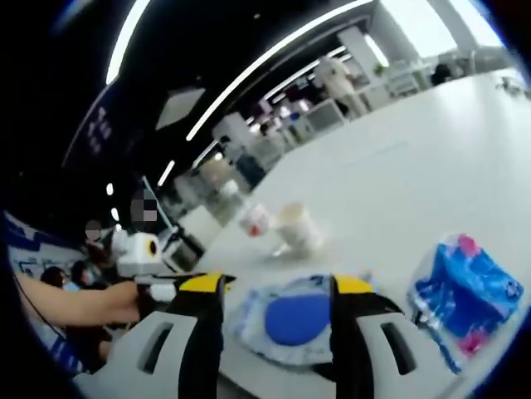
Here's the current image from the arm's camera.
[request] Can I get the width of the paper cup at (297,229)?
[reply] 2.3 inches.
[request] How far does the paper cup at (297,229) extend at its longest?
[reply] 3.5 inches.
[request] The paper cup at (297,229) is how far from the camera?
[reply] 10.8 inches.
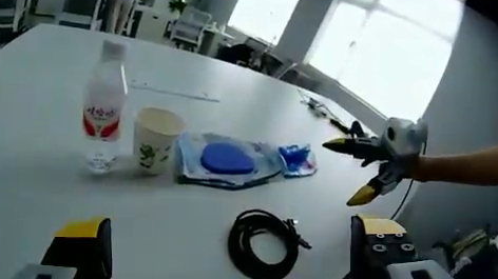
[request] The blue disc at (222,158) is how far from the camera?
[reply] 15.8 inches.
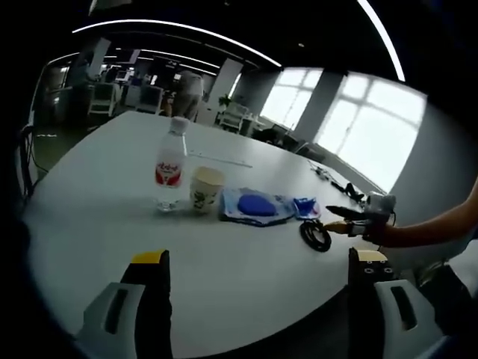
[request] The paper cup at (208,179) is how far from the camera?
[reply] 11.4 inches.
